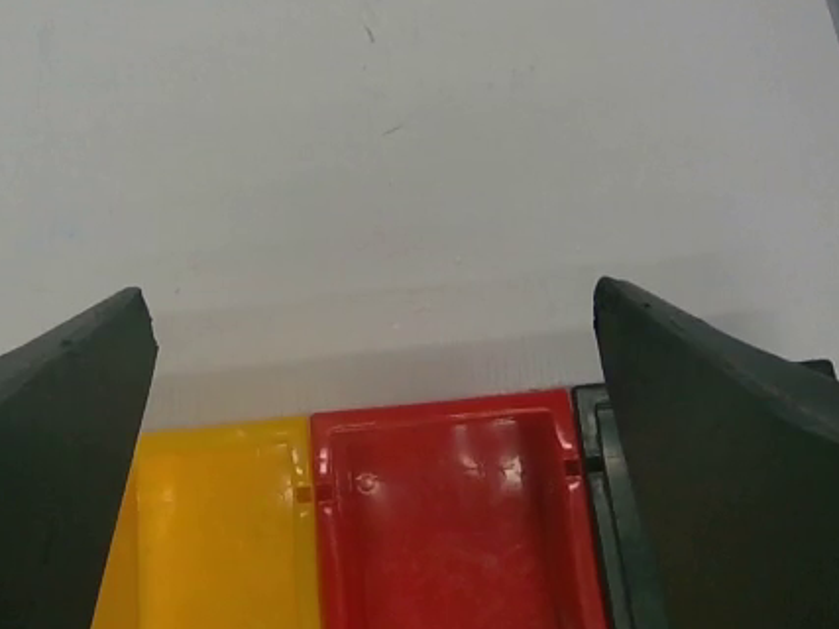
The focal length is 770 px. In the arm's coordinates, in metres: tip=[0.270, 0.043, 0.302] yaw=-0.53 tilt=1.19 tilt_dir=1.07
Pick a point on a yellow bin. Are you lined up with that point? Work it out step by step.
Yellow bin: at (209, 584)
Where the gripper would land if it went straight down: (407, 399)
Error right in the image ~ -0.106 m
Error up in the image ~ -0.097 m
Image right, in the arm's axes = (cos(yaw), sin(yaw)) = (cos(-0.53), sin(-0.53)) = (0.863, -0.506)
Image up, in the arm's axes = (-sin(yaw), cos(yaw)) = (0.506, 0.863)
Move = error right * image right + error up * image up = -0.106 * (0.863, -0.506) + (-0.097) * (0.506, 0.863) = (-0.141, -0.030) m
Target = tip + move = (0.270, 0.043) + (-0.141, -0.030) = (0.129, 0.013) m
Distance to move = sqrt((-0.141)**2 + (-0.030)**2) = 0.144 m
Lined up (within 0.02 m)? 0.144 >= 0.02, so no
